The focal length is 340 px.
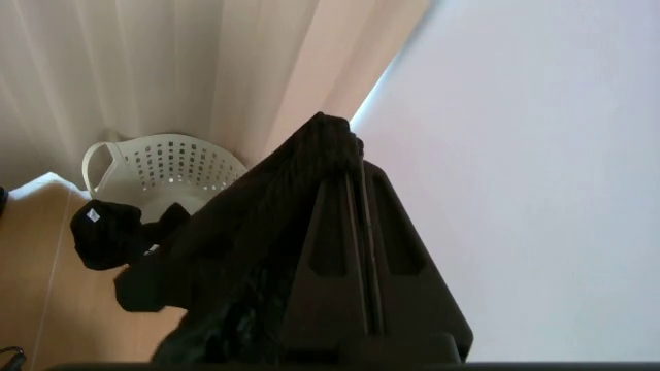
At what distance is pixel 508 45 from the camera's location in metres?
0.559

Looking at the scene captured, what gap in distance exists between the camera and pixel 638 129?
39.9 centimetres

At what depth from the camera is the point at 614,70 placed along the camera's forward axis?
0.423 meters

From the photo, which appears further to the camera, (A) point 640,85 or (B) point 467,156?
(B) point 467,156

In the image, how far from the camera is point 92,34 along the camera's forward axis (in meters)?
0.697

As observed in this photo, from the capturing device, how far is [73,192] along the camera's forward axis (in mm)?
1156

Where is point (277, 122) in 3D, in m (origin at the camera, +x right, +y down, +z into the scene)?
(-0.147, -0.187, 1.003)

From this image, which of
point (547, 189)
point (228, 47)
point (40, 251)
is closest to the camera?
point (547, 189)

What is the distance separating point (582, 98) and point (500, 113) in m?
0.127

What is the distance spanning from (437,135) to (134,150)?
0.856 metres

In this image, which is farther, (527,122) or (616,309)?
(527,122)

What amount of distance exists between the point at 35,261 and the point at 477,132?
4.202 ft

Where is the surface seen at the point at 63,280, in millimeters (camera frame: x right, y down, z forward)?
(-808, 295, 1018)

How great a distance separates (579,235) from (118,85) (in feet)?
3.195

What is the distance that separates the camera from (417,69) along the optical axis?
773 mm

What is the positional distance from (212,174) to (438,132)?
2.612 feet

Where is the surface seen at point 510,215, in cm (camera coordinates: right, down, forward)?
(30.4, 5.1, 55.2)

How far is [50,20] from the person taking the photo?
2.119 ft

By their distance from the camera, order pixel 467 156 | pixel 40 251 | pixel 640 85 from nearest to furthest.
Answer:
pixel 640 85
pixel 467 156
pixel 40 251

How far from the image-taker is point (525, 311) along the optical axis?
1.733ft

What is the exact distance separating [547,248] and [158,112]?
95.6cm

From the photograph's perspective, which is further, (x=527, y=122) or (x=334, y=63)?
(x=334, y=63)

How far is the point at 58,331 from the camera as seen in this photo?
3.130 ft
